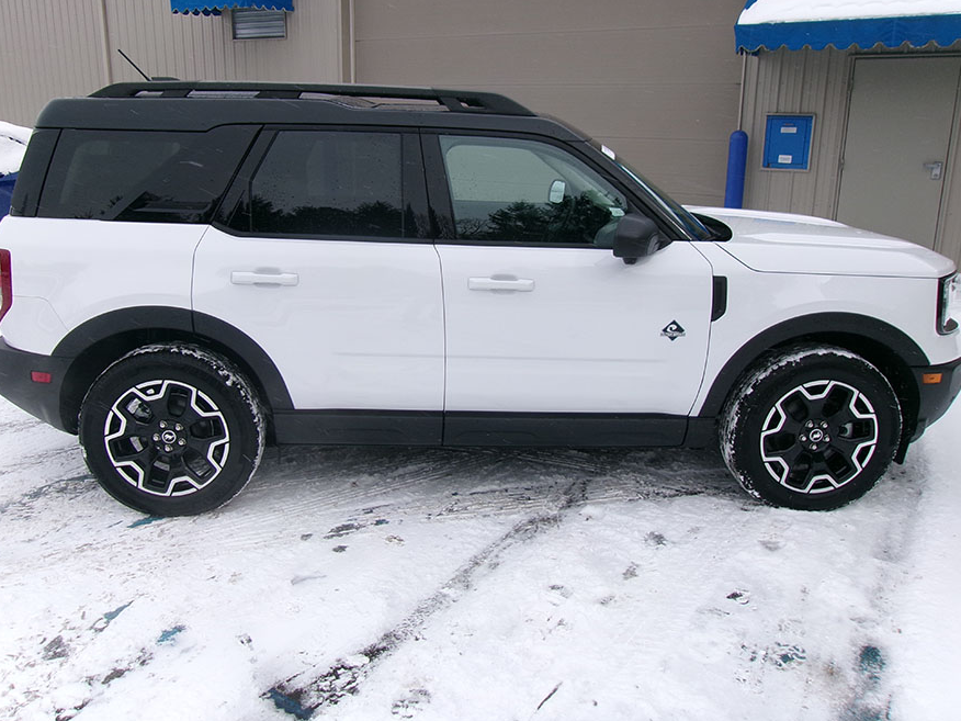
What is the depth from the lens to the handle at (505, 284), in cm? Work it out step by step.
Edges: (467, 284), (534, 285)
True size parallel to the image plane ≈ 26.2 cm
Apparent size = √((534 - 467)² + (285 - 284)²) = 67 px
Focal length ≈ 850 px
Distance = focal length · true size / apparent size = 850 · 26.2 / 67 = 332.4 cm
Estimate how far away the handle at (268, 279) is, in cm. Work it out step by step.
Edges: (230, 278), (298, 279)
True size parallel to the image plane ≈ 26.3 cm
Apparent size = √((298 - 230)² + (279 - 278)²) = 68 px
Distance = focal length · true size / apparent size = 850 · 26.3 / 68 = 328.8 cm
